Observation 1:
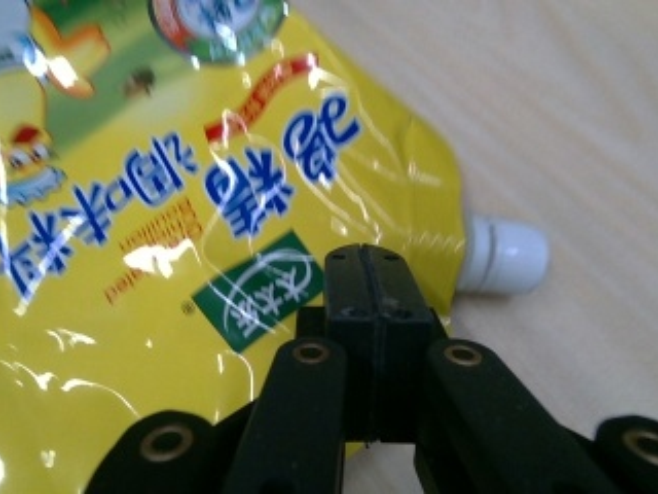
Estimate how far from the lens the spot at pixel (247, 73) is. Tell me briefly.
Somewhere near 128 millimetres.

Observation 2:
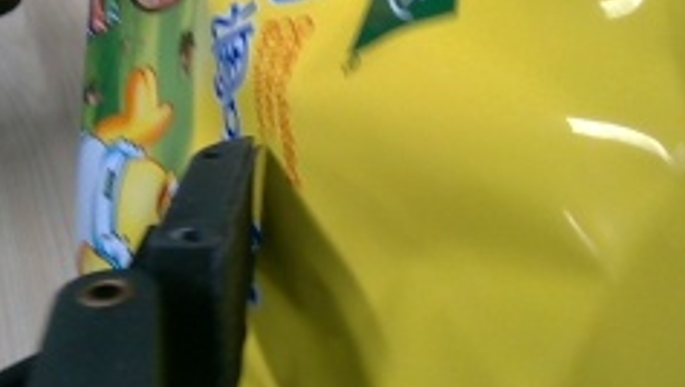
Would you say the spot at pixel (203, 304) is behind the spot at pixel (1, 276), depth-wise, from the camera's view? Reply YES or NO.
NO

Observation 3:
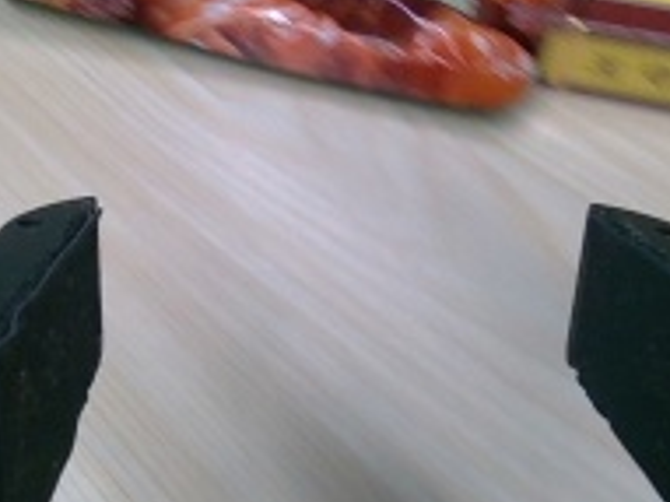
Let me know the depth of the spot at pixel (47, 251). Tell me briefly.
Somewhere near 80 millimetres.

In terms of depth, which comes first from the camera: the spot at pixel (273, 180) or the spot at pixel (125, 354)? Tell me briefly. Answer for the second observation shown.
The spot at pixel (125, 354), I think.

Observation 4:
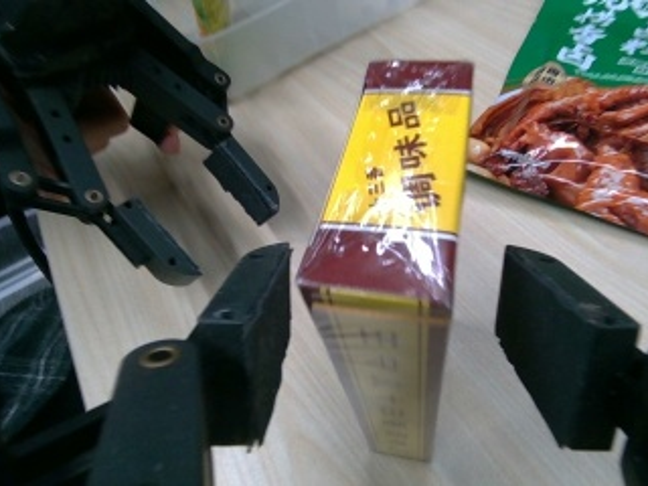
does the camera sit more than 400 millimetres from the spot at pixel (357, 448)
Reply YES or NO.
NO

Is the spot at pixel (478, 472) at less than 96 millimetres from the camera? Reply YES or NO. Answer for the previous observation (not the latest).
NO

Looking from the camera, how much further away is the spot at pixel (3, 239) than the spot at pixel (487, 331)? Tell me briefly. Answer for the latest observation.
My estimate is 991 millimetres.

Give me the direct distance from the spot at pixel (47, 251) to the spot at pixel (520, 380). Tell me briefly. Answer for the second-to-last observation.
108 millimetres

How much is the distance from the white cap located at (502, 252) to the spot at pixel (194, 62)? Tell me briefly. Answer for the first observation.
That's roughly 100 millimetres.

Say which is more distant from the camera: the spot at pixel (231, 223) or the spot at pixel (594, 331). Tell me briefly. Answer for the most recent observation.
Probably the spot at pixel (231, 223).

